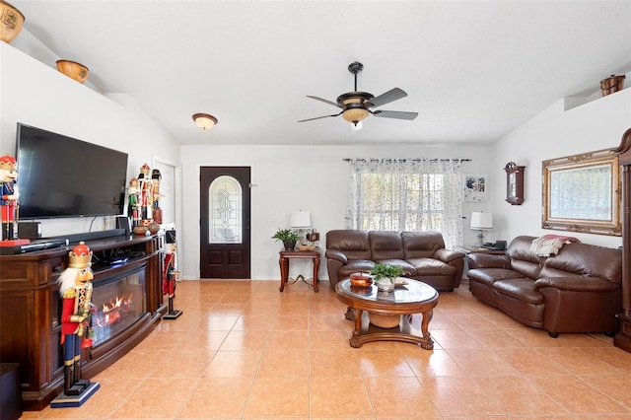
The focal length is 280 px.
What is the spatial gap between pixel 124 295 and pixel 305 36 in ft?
10.3

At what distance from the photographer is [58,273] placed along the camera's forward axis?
202 cm

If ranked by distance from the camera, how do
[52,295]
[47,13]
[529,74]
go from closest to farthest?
[52,295] → [47,13] → [529,74]

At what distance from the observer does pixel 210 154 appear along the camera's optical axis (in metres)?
5.22

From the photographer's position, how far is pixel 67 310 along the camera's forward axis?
76.7 inches

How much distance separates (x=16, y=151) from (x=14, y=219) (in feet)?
1.80

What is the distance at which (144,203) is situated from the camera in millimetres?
3518

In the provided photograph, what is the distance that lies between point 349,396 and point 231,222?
3893 mm

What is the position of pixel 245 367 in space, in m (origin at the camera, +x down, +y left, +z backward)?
(1.37, 0.60, -2.40)

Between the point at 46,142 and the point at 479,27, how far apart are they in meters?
3.96

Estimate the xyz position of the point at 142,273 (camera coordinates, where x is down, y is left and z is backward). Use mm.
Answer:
(710, 1932, -3080)

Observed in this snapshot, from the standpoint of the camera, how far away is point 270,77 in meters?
3.28

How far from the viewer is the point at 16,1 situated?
89.0 inches

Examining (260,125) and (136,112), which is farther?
(260,125)

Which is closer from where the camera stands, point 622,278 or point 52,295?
point 52,295

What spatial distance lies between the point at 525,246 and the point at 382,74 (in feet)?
10.4

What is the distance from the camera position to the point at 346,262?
14.5ft

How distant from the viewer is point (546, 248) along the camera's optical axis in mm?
3568

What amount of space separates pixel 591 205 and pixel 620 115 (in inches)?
42.2

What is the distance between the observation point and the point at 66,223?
8.82 ft

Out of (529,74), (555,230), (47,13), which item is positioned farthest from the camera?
(555,230)

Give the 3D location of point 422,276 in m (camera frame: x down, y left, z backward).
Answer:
(1.06, -1.71, -4.40)

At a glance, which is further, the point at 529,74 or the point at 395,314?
the point at 529,74
